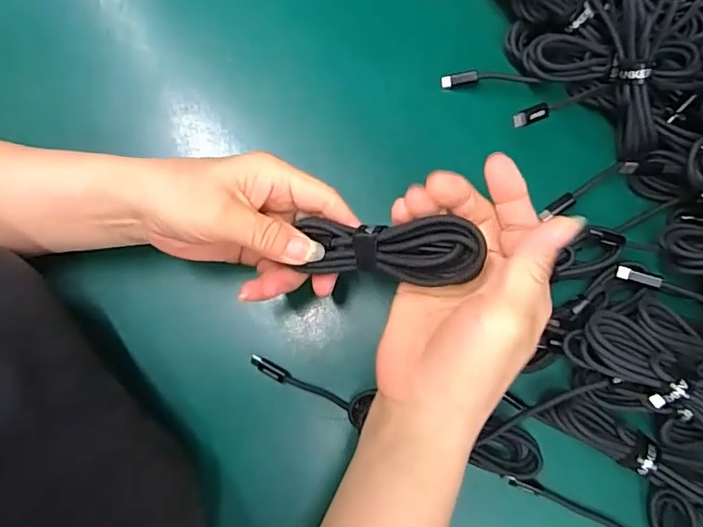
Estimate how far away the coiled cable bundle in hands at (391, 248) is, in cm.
26.7
